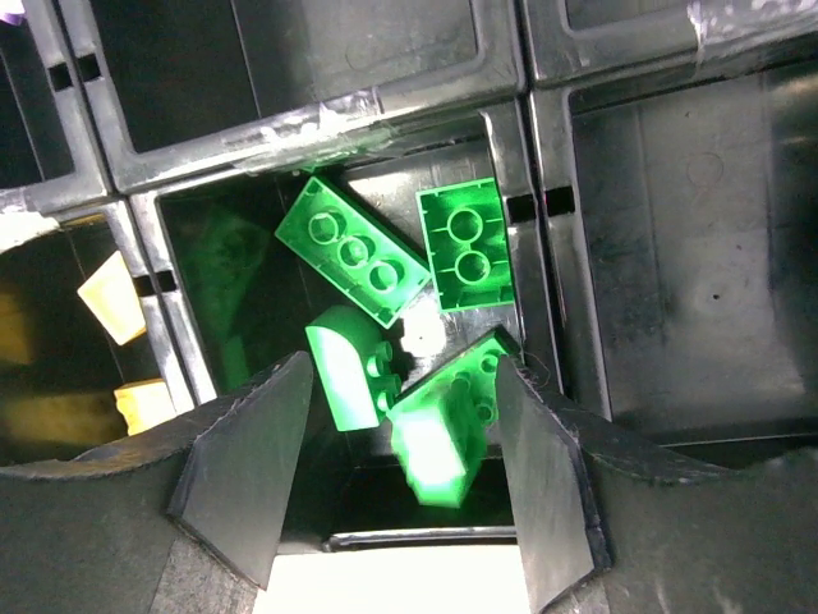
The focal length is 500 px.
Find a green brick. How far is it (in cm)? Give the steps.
Position in the image: (325, 227)
Edge pixels: (295, 202), (410, 300)
Span in the image = sqrt((410 - 295)^2 + (300 - 202)^2) = 151 px
True span ≈ 6.2 cm
Depth = focal length * true span / span in the image = 500 * 6.2 / 151 = 20.5 cm
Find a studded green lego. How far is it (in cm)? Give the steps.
Position in the image: (350, 351)
Edge pixels: (338, 305), (375, 427)
Span in the image = sqrt((375 - 338)^2 + (427 - 305)^2) = 127 px
True span ≈ 5.3 cm
Depth = focal length * true span / span in the image = 500 * 5.3 / 127 = 20.9 cm
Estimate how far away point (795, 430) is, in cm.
20.2
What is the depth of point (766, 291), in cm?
19.0
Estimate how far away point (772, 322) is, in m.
0.193
